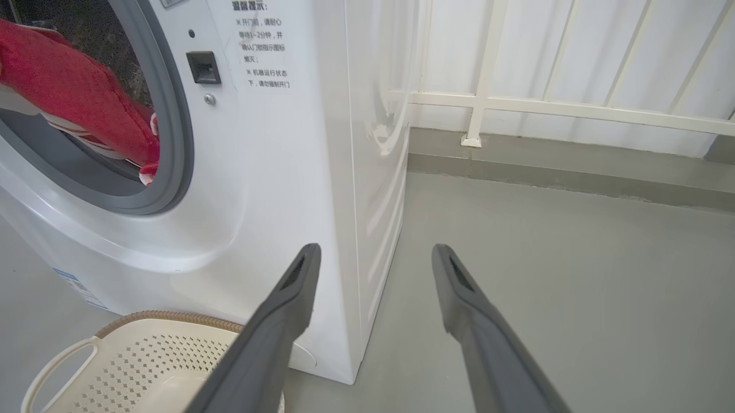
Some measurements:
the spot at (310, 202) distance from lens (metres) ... 0.224
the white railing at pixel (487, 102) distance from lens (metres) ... 0.914
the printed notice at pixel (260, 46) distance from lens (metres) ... 0.163
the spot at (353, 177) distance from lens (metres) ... 0.255
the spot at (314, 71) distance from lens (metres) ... 0.165
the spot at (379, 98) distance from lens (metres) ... 0.303
